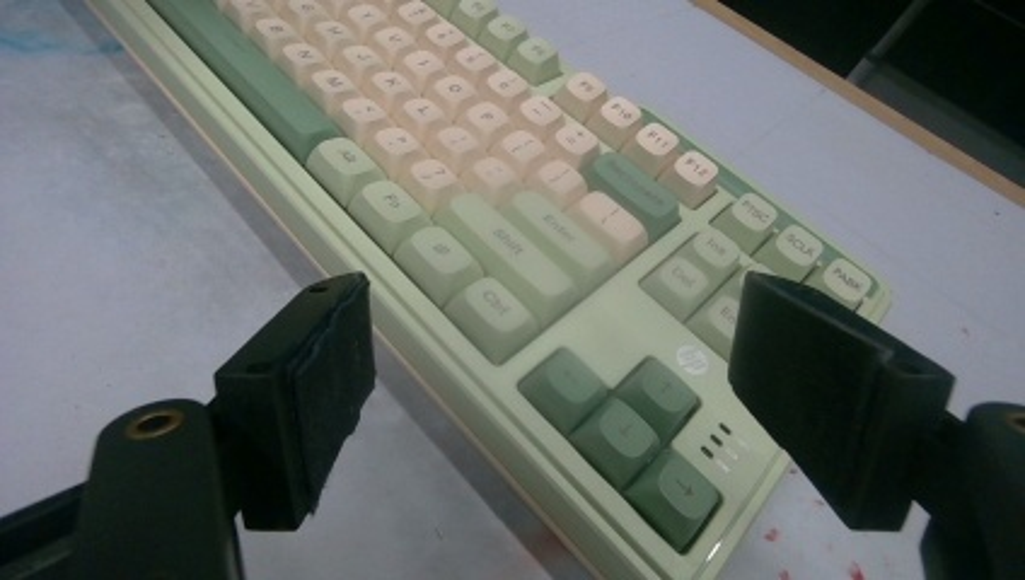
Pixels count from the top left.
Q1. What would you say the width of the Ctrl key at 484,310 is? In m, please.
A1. It's about 0.02 m across.

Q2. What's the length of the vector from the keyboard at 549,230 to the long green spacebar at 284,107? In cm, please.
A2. Estimated: 10 cm.

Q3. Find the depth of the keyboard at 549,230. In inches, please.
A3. That's 7 in.

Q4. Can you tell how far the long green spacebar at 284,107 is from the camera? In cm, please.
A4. Estimated at 18 cm.

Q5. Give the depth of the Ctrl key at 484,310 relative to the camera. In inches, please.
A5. Close to 6 in.

